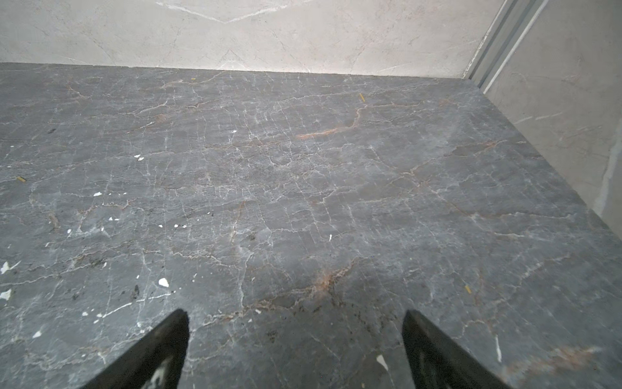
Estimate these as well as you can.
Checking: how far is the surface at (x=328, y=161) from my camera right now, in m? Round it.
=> It's roughly 0.25 m from the lens.
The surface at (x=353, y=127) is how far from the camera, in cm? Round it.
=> 29 cm.
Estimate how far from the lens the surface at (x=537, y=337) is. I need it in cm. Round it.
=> The surface at (x=537, y=337) sits about 16 cm away.
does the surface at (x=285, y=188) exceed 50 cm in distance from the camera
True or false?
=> False.
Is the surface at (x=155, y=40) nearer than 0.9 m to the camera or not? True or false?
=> True.
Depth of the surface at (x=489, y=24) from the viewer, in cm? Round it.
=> About 37 cm.
